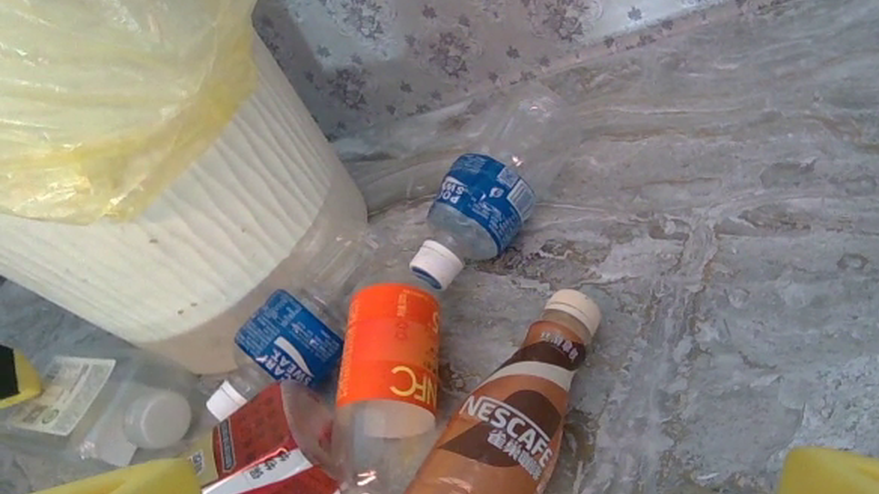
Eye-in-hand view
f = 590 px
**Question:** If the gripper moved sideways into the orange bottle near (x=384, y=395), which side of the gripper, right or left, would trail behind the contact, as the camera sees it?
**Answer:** right

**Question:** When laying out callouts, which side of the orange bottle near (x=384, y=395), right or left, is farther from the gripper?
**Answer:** left

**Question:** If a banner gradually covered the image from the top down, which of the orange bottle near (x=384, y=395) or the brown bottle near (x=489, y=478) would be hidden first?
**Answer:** the orange bottle

